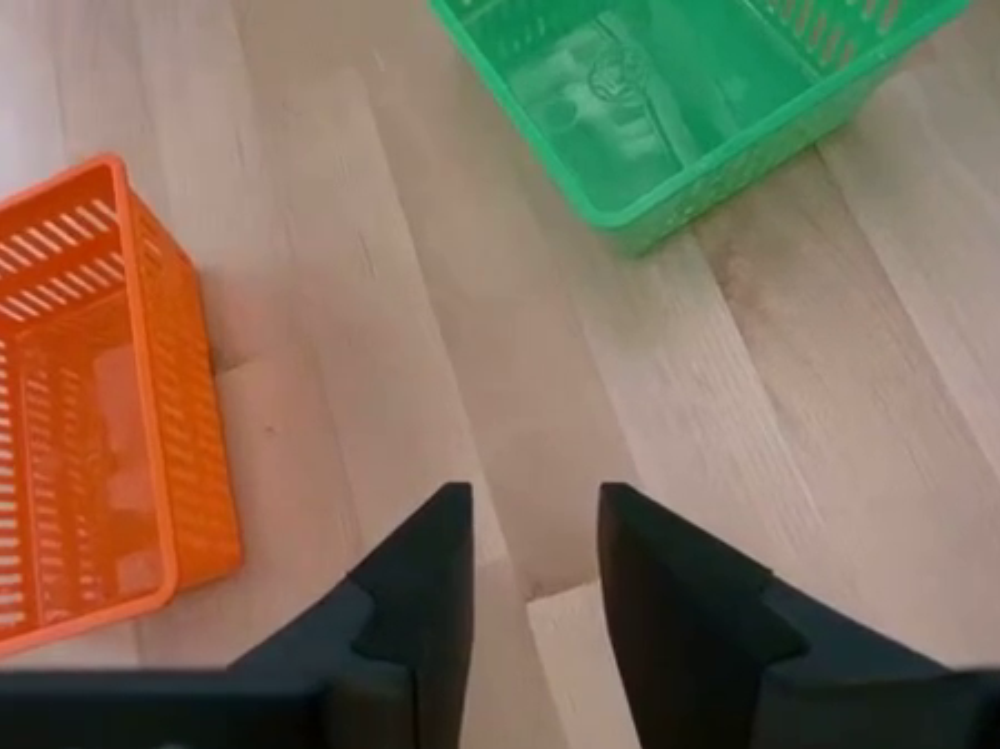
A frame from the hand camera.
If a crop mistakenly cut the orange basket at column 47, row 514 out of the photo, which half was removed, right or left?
left

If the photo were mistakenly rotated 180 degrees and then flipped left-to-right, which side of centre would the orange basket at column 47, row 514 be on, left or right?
left

